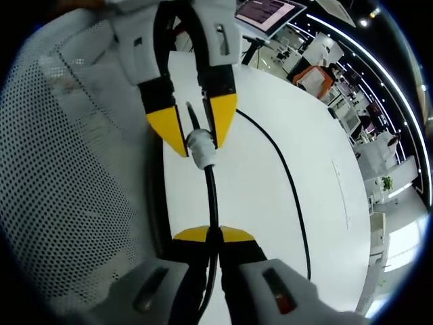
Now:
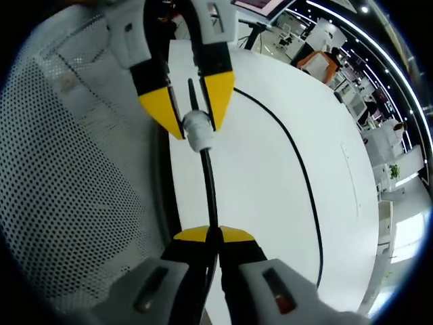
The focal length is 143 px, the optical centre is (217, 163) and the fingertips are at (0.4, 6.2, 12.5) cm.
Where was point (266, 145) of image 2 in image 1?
[256, 161]
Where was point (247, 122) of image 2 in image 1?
[239, 139]
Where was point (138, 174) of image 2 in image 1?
[130, 181]
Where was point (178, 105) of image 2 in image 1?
[183, 123]
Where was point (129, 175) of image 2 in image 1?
[122, 182]
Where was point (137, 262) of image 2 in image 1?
[127, 268]
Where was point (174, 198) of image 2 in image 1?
[165, 206]
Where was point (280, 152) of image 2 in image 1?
[269, 168]
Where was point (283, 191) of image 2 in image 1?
[271, 205]
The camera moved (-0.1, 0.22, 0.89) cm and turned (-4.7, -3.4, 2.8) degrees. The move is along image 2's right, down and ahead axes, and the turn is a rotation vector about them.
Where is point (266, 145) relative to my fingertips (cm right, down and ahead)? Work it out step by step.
In image 1: (256, 161)
Lens distortion: small
Without the rotation = (256, 161) rotated by (4.7, 3.4, -2.8) degrees = (265, 147)
Shift in y = 147 − 145 = 2 px, too small to triangulate
Depth by eye ≈ 25.0 cm
Right of the camera ≈ 9.0 cm
Down from the camera ≈ -3.3 cm
Offset = (right, down, depth) − fingertips = (9.0, -3.3, 25.0) − (0.4, 6.2, 12.5) = (8.6, -9.5, 12.5) cm
Between the fingers? no
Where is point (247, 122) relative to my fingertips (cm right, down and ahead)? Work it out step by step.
In image 1: (239, 139)
Lens distortion: small
Without the rotation = (239, 139) rotated by (4.7, 3.4, -2.8) degrees = (247, 125)
Shift in y = 125 − 122 = 3 px, too small to triangulate
Depth by eye ≈ 25.6 cm
Right of the camera ≈ 5.6 cm
Down from the camera ≈ -7.7 cm
Offset = (right, down, depth) − fingertips = (5.6, -7.7, 25.6) − (0.4, 6.2, 12.5) = (5.2, -13.9, 13.1) cm
Between the fingers? no
